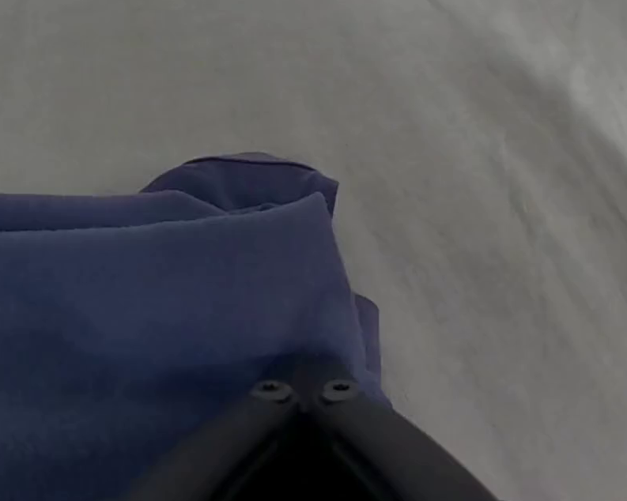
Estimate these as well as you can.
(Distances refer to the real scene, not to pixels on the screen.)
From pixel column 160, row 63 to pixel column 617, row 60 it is 421 millimetres.
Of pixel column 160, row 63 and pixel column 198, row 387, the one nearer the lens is pixel column 198, row 387.
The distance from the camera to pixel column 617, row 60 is 351 millimetres.
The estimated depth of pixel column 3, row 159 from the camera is 152 millimetres.
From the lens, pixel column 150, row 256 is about 124 millimetres away.
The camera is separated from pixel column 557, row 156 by 239 millimetres.
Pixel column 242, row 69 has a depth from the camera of 214 millimetres.
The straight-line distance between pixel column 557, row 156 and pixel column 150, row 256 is 232 millimetres.
